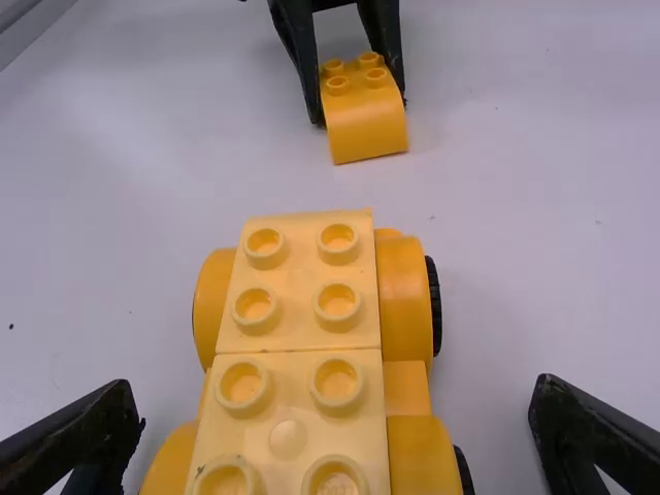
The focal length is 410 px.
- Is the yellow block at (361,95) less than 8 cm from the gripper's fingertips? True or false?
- false
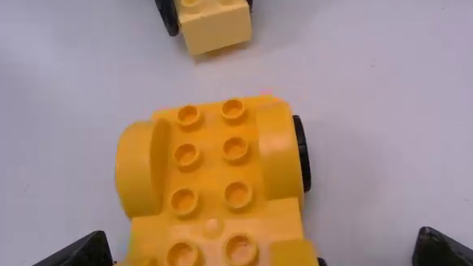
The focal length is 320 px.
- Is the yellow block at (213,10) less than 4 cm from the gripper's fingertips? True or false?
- false
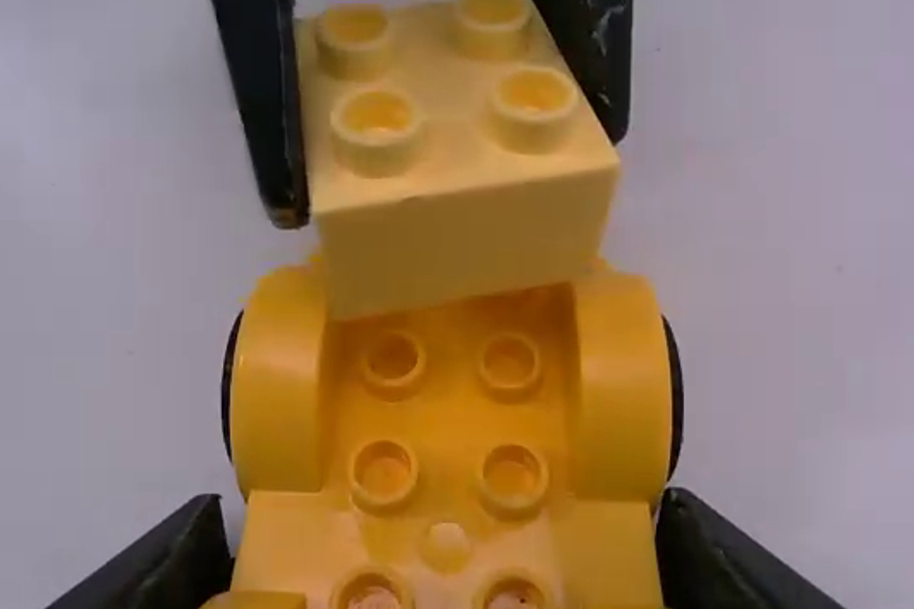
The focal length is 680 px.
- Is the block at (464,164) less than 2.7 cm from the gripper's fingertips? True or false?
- false
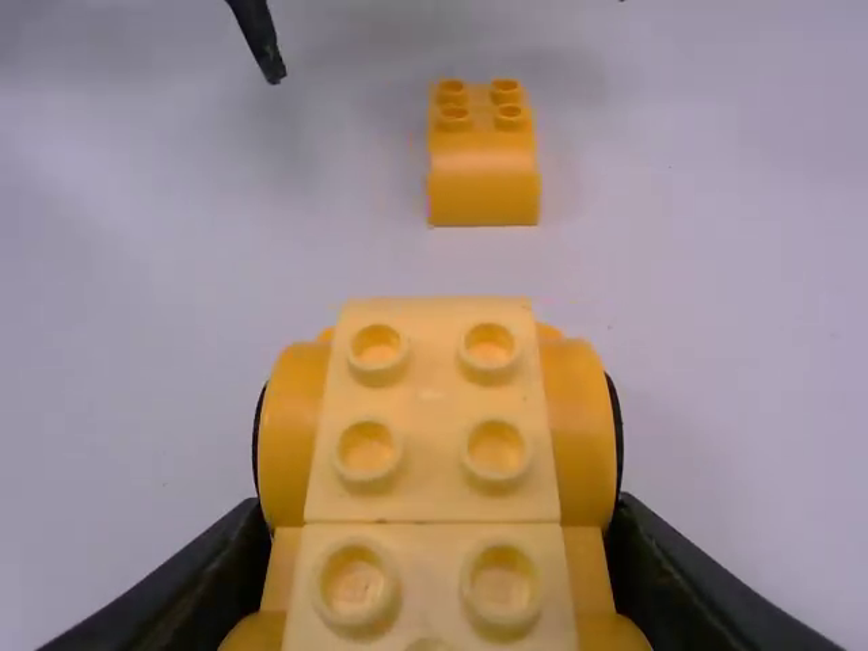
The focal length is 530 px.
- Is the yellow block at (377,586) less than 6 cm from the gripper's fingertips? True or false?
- true
